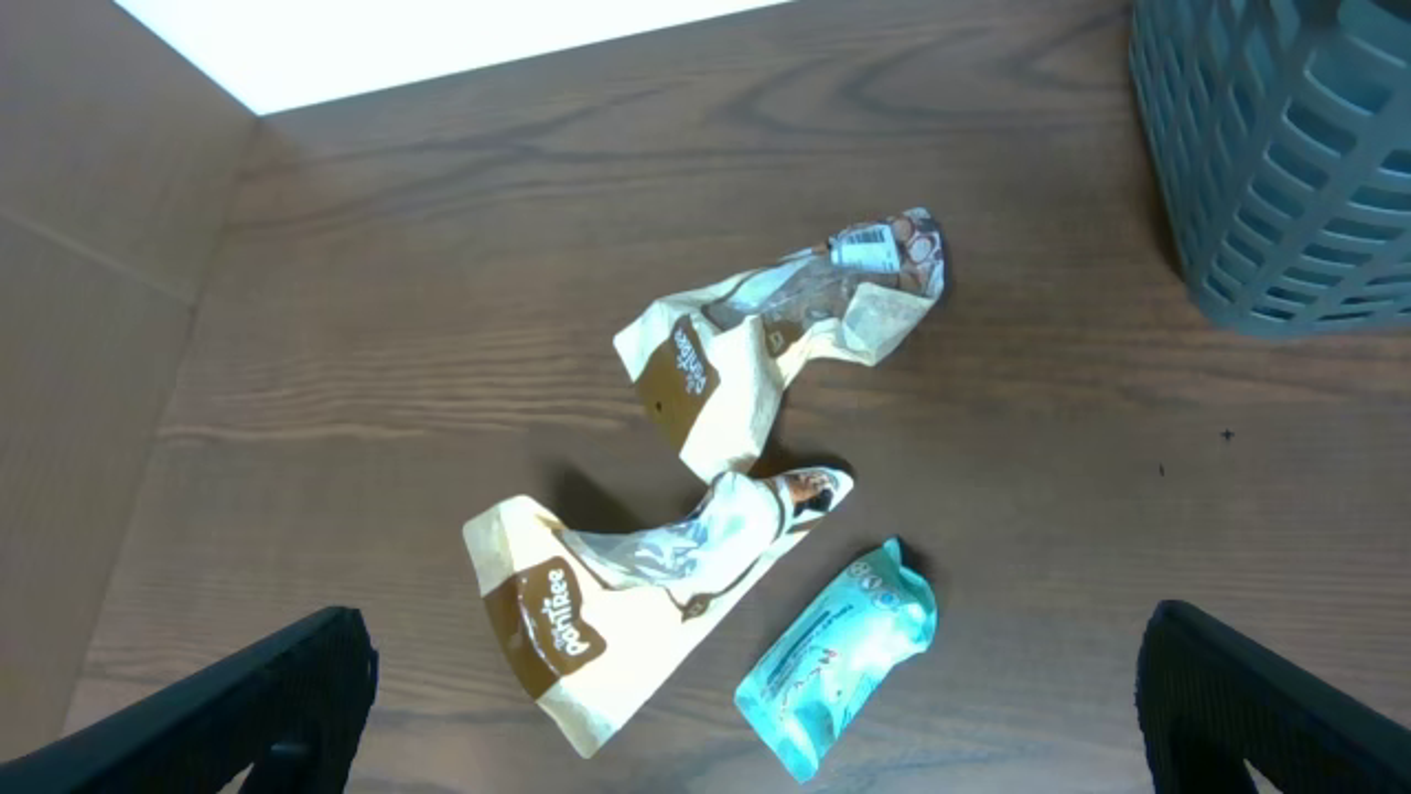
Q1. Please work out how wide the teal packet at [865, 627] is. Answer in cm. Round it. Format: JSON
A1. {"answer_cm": 5}

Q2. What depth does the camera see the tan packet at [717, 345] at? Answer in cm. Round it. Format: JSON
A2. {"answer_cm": 42}

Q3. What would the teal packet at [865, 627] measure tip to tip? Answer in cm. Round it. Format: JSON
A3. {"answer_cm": 11}

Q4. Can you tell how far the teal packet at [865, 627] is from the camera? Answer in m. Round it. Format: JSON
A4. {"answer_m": 0.35}

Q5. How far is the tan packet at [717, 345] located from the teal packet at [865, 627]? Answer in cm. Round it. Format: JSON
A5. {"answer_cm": 17}

